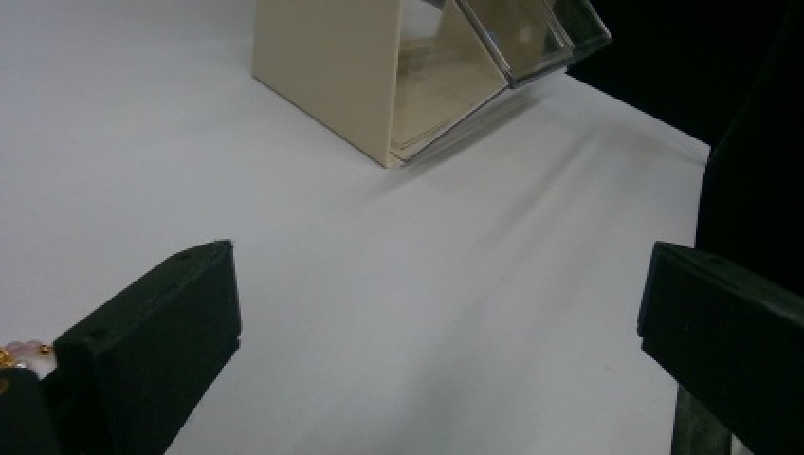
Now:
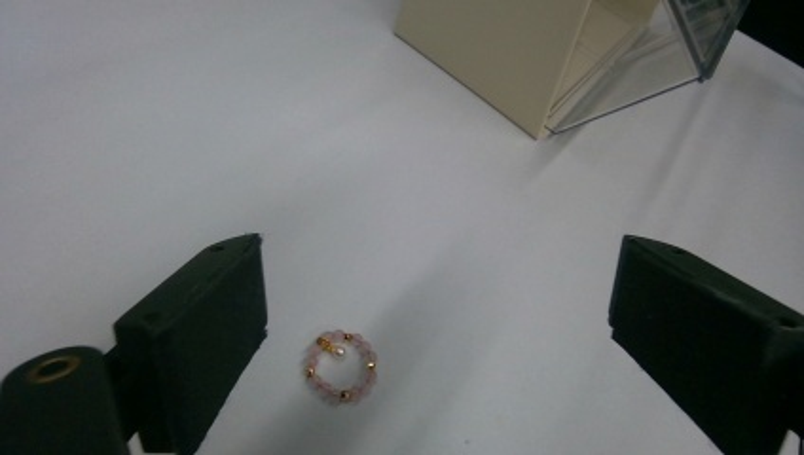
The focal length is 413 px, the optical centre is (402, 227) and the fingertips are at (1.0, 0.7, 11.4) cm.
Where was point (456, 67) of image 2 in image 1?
[307, 102]
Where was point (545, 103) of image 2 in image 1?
[385, 128]
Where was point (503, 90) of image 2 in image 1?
[348, 120]
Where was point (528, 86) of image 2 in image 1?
[368, 112]
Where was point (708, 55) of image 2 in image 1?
[520, 70]
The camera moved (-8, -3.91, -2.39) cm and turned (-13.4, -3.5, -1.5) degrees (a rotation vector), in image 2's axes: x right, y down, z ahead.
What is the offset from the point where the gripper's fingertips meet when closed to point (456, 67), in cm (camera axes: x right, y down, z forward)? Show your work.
In image 1: (307, 102)
Lens distortion: small
Corrected for the turn = (307, 102) rotated by (13.4, 3.5, 1.5) degrees = (330, -14)
Parallax in x = 330 - 456 = -126 px
Pixels from centre = 330 - 402 = -72 px
Depth = (focal length * move right - pixels from centre * move ahead) / parallax = (413 * (-8) - (-72) * (-2.39)) / (-126) = (-3304 - 172.08) / (-126) = -3476.08 / (-126) = 27.6 cm
Right of the camera = (x - centre x) * depth / focal length = (456 - 402) * 27.6 / 413 = 3.6 cm
Down from the camera = (y - centre y) * depth / focal length = (67 - 227) * 27.6 / 413 = -10.7 cm
Offset = (right, down, depth) - fingertips = (3.6, -10.7, 27.6) - (1.0, 0.7, 11.4) = (2.6, -11.4, 16.2) cm
Between the fingers? no
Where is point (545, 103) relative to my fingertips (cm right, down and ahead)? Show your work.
In image 1: (385, 128)
Lens distortion: small
Corrected for the turn = (385, 128) rotated by (13.4, 3.5, 1.5) degrees = (414, 18)
Parallax in x = 414 - 545 = -131 px
Pixels from centre = 414 - 402 = 12 px
Depth = (focal length * move right - pixels from centre * move ahead) / parallax = (413 * (-8) - 12 * (-2.39)) / (-131) = (-3304 - (-28.68)) / (-131) = -3275.32 / (-131) = 25.0 cm
Right of the camera = (x - centre x) * depth / focal length = (545 - 402) * 25.0 / 413 = 8.7 cm
Down from the camera = (y - centre y) * depth / focal length = (103 - 227) * 25.0 / 413 = -7.5 cm
Offset = (right, down, depth) - fingertips = (8.7, -7.5, 25.0) - (1.0, 0.7, 11.4) = (7.7, -8.2, 13.6) cm
Between the fingers? no
